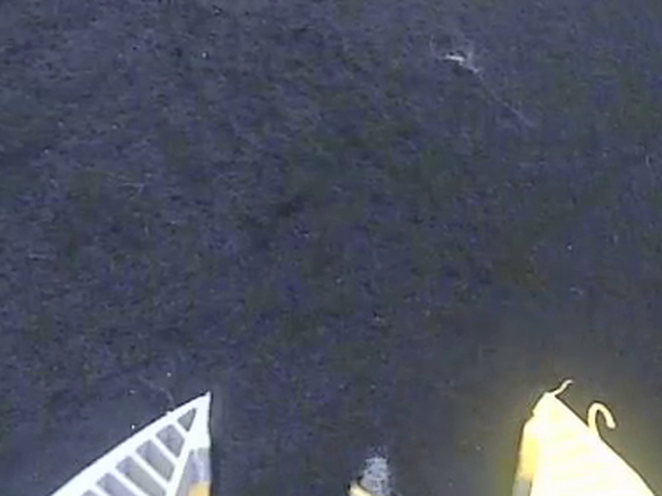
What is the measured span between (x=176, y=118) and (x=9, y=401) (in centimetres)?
8.9

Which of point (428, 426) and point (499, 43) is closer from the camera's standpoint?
point (428, 426)

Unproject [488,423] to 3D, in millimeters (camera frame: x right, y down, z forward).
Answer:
(43, 48, 216)

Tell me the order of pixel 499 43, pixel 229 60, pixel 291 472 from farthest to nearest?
pixel 499 43, pixel 229 60, pixel 291 472

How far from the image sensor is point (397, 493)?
0.641 ft

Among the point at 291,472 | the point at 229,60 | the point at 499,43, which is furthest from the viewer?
the point at 499,43

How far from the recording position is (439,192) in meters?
0.247

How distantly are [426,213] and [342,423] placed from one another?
0.241 feet

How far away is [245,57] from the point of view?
239 millimetres

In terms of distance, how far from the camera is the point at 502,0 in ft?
0.993

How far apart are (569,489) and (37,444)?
0.111m

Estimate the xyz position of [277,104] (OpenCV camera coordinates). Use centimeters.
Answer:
(-1.6, -4.2, 23.6)

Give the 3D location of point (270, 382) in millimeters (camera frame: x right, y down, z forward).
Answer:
(-15, 33, 195)

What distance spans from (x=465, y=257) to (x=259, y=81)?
3.13 inches

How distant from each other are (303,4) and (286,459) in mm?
146

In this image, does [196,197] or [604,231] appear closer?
[196,197]

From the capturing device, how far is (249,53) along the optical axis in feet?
0.789

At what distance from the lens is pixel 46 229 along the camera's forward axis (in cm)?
19.0

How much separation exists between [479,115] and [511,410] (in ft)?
0.332

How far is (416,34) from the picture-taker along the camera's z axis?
0.275 meters

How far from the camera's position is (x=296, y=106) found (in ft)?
0.784

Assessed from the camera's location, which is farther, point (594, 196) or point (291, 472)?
point (594, 196)

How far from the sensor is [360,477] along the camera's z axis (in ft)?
0.634
